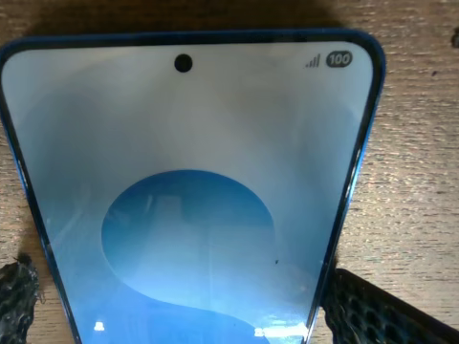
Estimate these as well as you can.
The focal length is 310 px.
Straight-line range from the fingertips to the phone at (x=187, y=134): 5.1 cm.
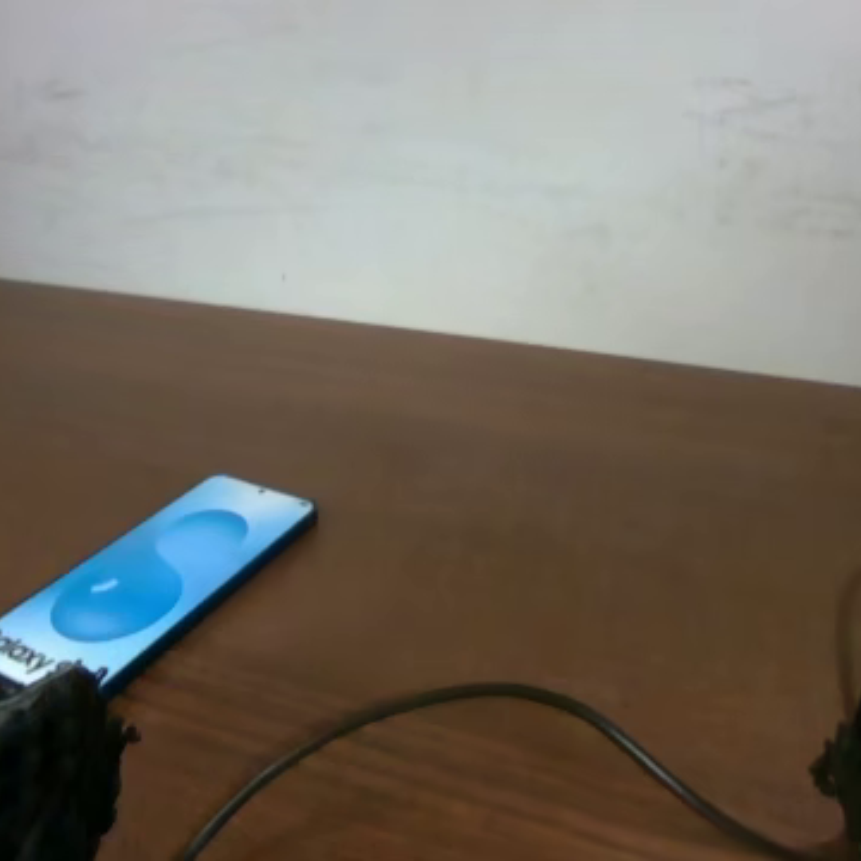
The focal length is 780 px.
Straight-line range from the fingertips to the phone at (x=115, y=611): 29.8 cm.
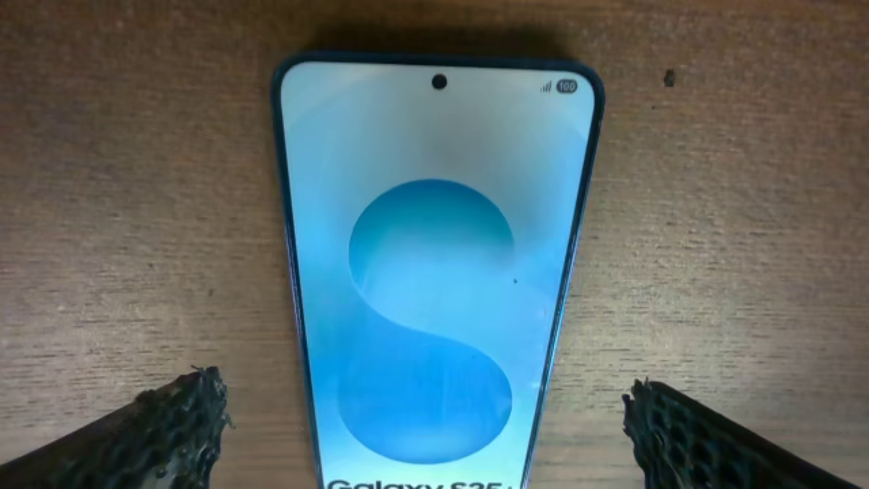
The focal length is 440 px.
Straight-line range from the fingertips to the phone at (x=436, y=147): 5.7 cm.
